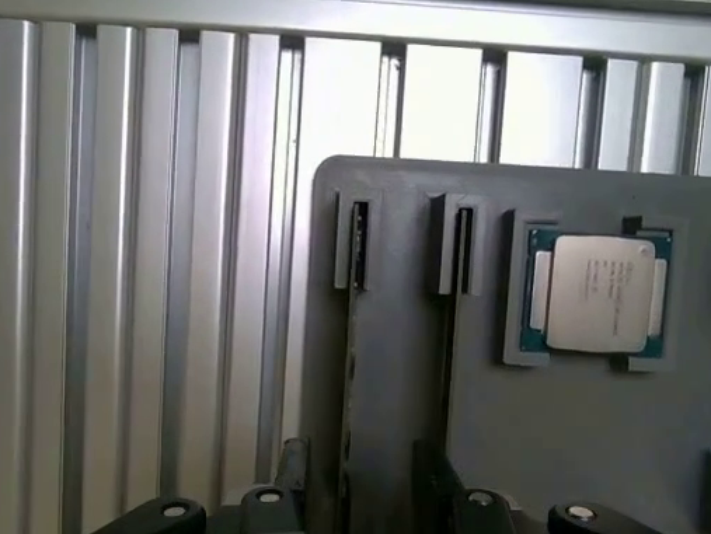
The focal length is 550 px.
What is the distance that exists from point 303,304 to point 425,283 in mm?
48

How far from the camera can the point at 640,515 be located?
0.728ft

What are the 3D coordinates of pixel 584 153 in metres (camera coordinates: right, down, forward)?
(0.091, -0.045, 0.230)

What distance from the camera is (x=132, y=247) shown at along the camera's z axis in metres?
0.215

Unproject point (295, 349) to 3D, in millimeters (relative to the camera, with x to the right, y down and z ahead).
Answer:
(-24, 33, 217)

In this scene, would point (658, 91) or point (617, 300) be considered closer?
point (617, 300)

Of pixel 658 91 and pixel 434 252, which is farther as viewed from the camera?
pixel 658 91

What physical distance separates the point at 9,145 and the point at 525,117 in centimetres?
20.4

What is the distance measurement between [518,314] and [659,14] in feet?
0.443

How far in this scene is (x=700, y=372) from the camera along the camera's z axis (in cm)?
22.3

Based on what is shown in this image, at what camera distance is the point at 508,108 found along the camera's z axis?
225 mm

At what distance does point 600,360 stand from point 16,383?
0.233m

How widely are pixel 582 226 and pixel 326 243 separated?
9.9cm

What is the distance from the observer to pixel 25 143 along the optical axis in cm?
21.1

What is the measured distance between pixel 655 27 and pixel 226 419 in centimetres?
23.1

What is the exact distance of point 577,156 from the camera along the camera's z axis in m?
0.229

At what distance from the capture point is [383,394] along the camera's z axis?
0.214 m

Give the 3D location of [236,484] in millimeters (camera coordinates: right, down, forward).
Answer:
(-48, 89, 217)

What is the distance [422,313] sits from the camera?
215 millimetres

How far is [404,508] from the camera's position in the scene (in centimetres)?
21.4
